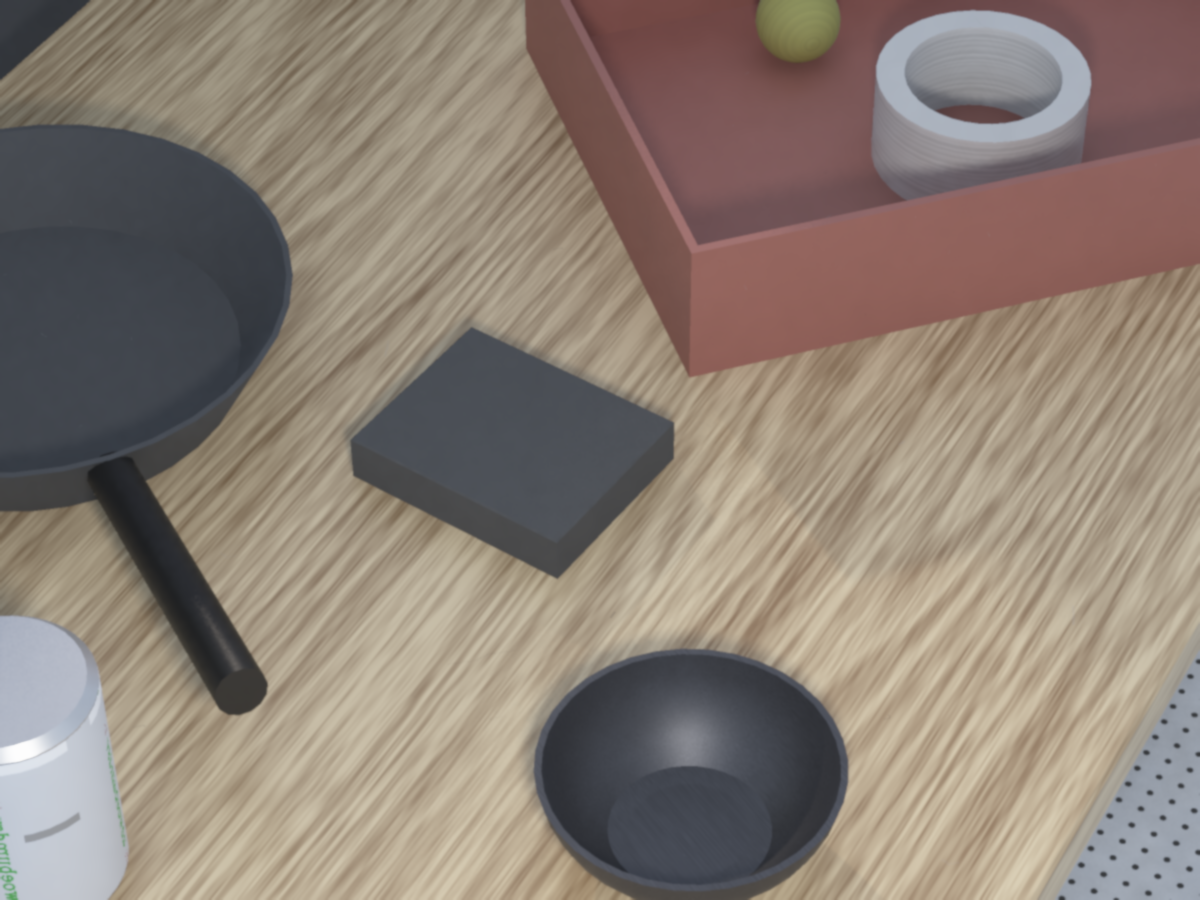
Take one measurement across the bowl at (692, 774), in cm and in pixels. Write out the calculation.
Actual size: about 12.2 cm
Edge pixels: (534, 774), (848, 774)
Apparent size = 848 - 534 = 314 px
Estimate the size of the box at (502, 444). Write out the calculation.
Actual size: about 11.5 cm
Edge pixels: (400, 393), (627, 506)
Apparent size = sqrt((627 - 400)^2 + (506 - 393)^2) = 254 px
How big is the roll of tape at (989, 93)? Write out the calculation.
Actual size: about 10.6 cm
Edge pixels: (873, 118), (1089, 72)
Apparent size = sqrt((1089 - 873)^2 + (118 - 72)^2) = 221 px
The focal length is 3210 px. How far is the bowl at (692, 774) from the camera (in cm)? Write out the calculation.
Depth = focal length * actual size / apparent size = 3210 * 12.2 / 314 = 124.7 cm
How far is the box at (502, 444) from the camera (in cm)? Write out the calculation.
Depth = focal length * actual size / apparent size = 3210 * 11.5 / 254 = 145.3 cm
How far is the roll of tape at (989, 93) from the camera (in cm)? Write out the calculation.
Depth = focal length * actual size / apparent size = 3210 * 10.6 / 221 = 154.0 cm
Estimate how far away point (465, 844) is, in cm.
127.5
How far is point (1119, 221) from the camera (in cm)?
148.7
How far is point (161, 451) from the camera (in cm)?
139.5
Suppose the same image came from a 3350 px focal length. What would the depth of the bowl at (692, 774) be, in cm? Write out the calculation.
Depth = focal length * actual size / apparent size = 3350 * 12.2 / 314 = 130.2 cm
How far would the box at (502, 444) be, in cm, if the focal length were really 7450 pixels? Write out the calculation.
Depth = focal length * actual size / apparent size = 7450 * 11.5 / 254 = 337.3 cm
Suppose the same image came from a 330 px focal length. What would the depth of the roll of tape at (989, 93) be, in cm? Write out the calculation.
Depth = focal length * actual size / apparent size = 330 * 10.6 / 221 = 15.8 cm
